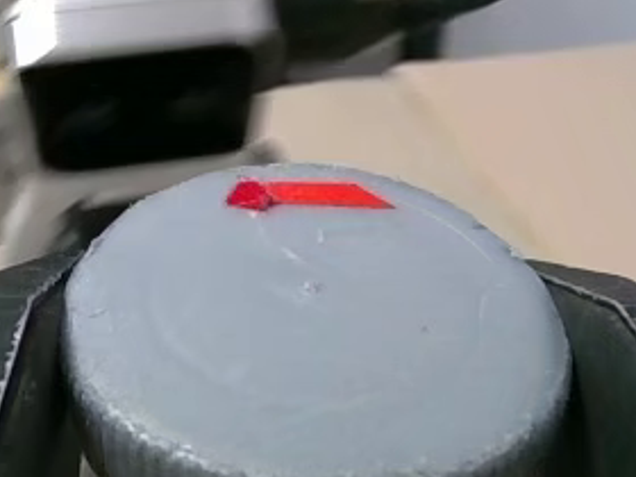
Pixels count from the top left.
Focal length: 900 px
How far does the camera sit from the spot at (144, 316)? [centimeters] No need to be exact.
8 cm
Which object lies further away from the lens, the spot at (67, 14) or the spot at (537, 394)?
The spot at (67, 14)
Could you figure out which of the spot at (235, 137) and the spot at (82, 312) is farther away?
The spot at (235, 137)
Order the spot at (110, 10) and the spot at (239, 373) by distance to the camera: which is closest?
The spot at (239, 373)
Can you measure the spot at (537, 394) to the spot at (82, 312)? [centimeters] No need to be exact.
4 cm
